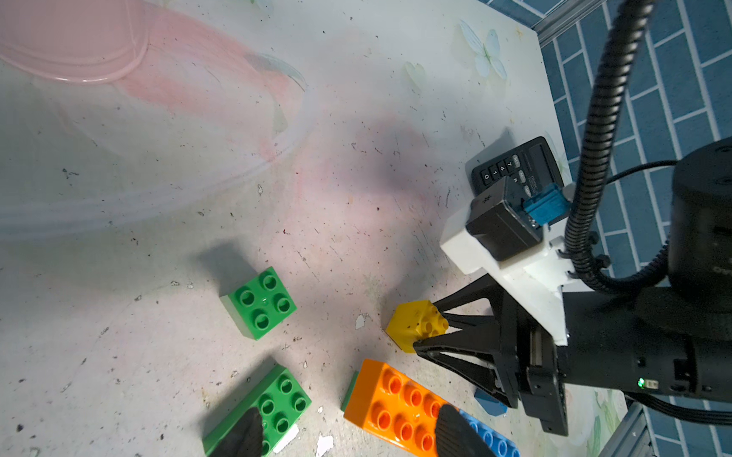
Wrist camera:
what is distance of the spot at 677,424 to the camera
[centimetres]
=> 53.4
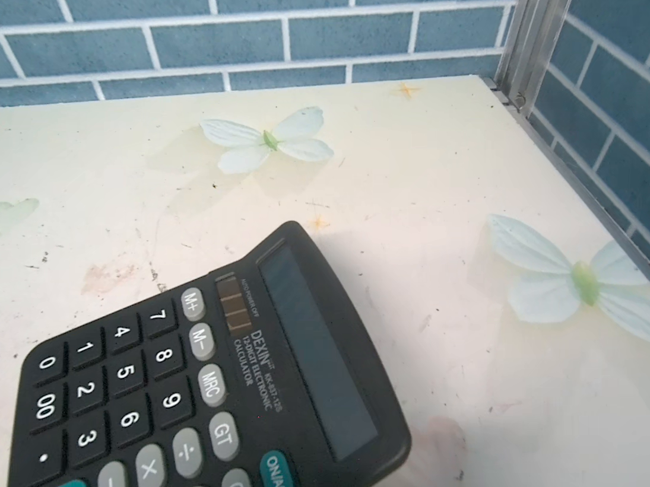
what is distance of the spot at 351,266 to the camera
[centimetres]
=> 24.1
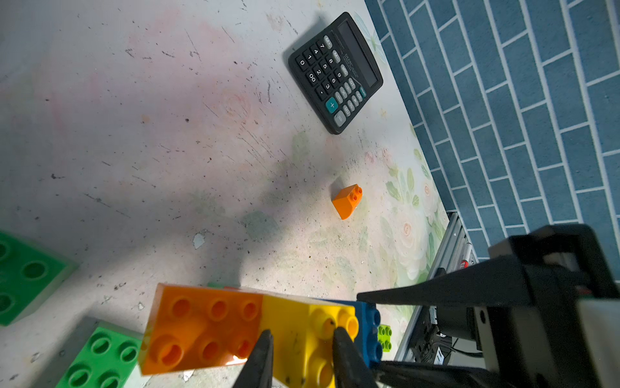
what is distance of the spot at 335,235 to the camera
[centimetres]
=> 29.8
